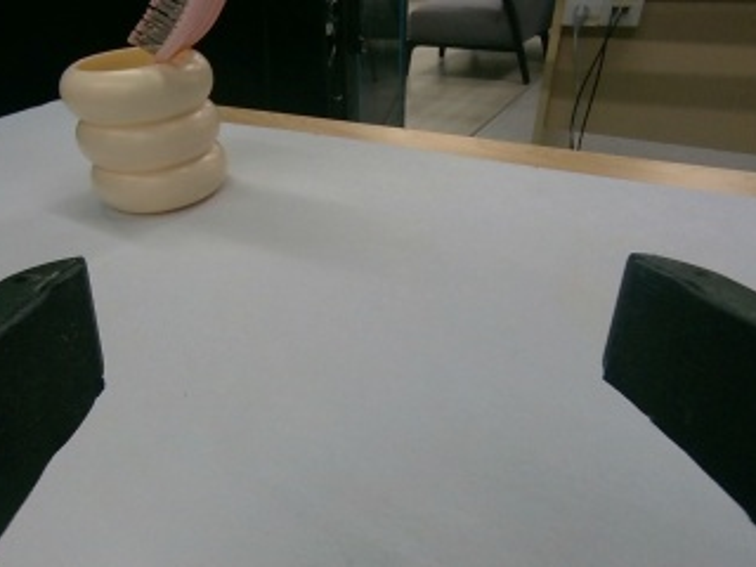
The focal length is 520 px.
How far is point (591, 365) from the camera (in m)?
0.222
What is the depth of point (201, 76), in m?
0.348
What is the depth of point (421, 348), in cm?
23.9
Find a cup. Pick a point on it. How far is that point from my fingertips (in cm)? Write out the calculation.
Where the fingertips would meet: pixel (356, 313), depth ~ 11.2 cm
Cup: pixel (145, 131), depth ~ 33.8 cm
Ahead = object depth - fingertip depth = 33.8 - 11.2 = 22.6 cm
Right of the fingertips ~ -12.1 cm
Down from the fingertips ~ -10.7 cm
Straight-line distance = sqrt(ahead**2 + right**2 + down**2) = sqrt(22.6**2 + (-12.1)**2 + (-10.7)**2) = 27.8 cm
